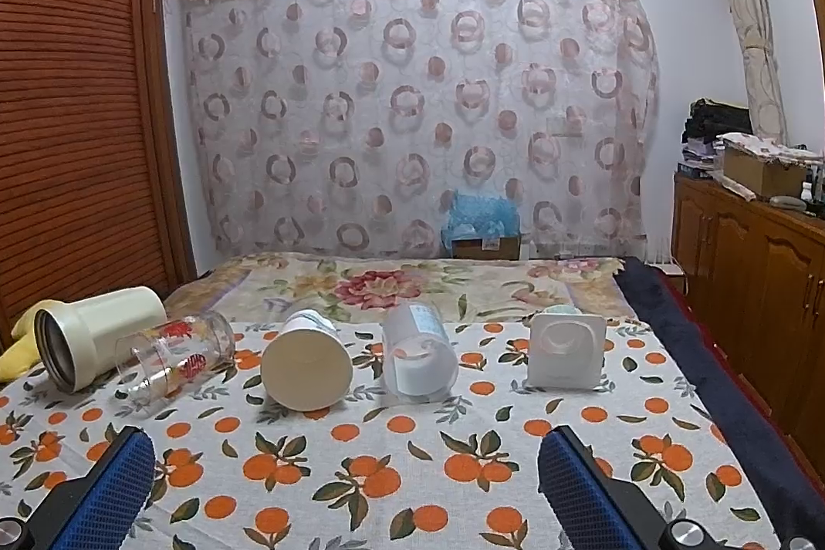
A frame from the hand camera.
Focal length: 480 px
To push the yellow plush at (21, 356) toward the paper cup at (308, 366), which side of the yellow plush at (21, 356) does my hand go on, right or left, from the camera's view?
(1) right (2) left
2

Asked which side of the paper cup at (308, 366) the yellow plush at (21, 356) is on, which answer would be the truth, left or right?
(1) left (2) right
1

